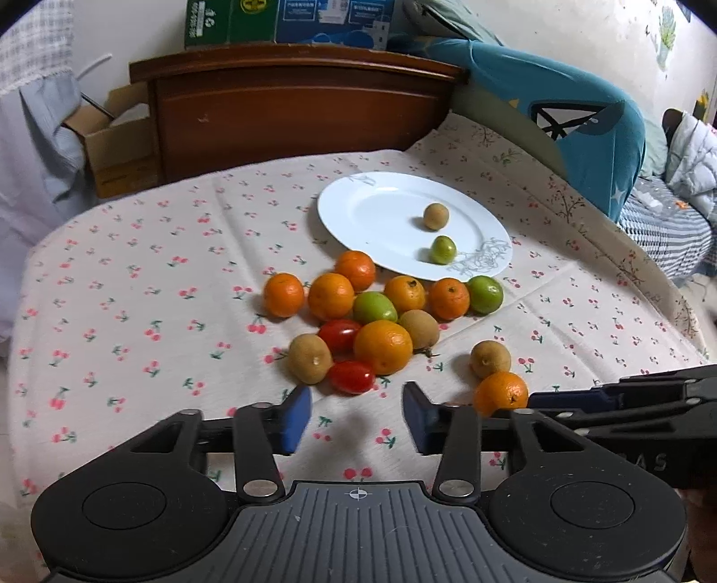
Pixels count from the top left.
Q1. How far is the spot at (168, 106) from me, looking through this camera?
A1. approximately 31.6 centimeters

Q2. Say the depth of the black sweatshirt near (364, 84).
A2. can't see any black sweatshirt

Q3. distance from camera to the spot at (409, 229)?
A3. approximately 32.8 centimeters

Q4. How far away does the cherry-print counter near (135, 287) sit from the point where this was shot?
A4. approximately 22.6 centimeters

